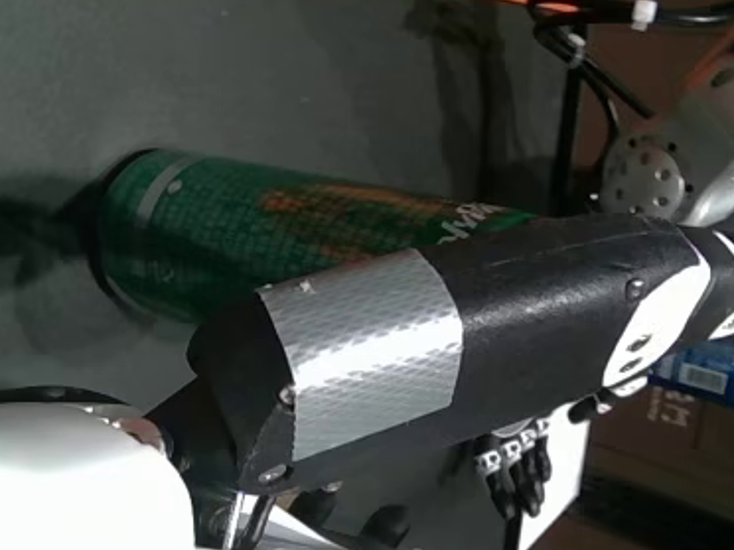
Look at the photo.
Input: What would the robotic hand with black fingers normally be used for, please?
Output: It is normally used for grasping and handling objects.
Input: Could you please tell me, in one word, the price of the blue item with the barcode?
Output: Unknown
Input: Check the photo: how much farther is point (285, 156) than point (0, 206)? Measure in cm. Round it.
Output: 9
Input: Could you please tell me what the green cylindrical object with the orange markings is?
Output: It appears to be a can-shaped container with a printed label.
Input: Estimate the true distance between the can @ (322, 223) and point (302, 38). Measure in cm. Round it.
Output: 12
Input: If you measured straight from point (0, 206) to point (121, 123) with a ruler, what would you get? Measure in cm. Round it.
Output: 4
